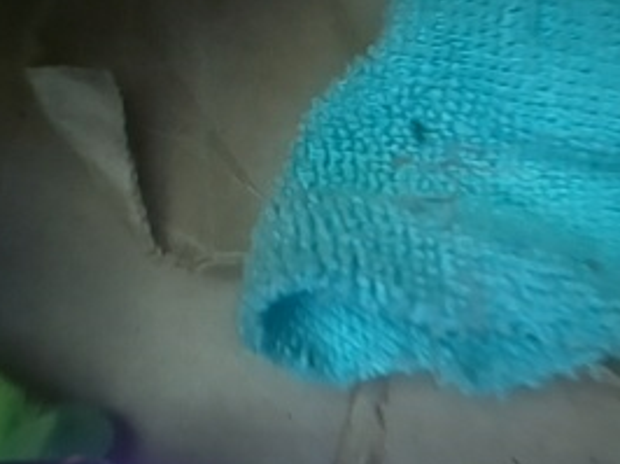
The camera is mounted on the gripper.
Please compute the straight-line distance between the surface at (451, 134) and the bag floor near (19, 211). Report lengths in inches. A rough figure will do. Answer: 3
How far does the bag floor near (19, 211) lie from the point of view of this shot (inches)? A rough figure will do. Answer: 5
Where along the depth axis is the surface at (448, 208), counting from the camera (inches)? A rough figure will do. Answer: 4
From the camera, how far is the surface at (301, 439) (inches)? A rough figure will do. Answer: 5
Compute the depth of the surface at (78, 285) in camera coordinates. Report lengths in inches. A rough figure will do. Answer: 5
